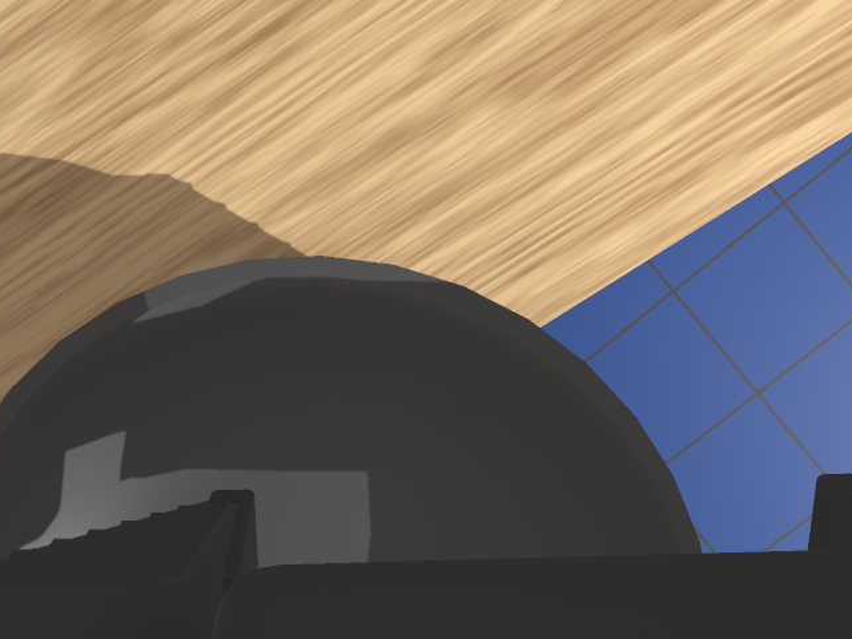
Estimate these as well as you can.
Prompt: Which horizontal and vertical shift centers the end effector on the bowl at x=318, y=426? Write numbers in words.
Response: left by thirty-three millimetres; up by six millimetres

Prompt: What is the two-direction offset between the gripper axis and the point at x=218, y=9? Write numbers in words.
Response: left by fifty-one millimetres; up by eighty-two millimetres

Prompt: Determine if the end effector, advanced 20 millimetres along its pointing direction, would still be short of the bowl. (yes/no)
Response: yes

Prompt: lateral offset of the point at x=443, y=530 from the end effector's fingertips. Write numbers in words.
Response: left by nine millimetres

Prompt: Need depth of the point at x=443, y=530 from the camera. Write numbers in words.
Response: one hundred sixty millimetres

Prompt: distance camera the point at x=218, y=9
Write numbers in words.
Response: one hundred fifty-five millimetres

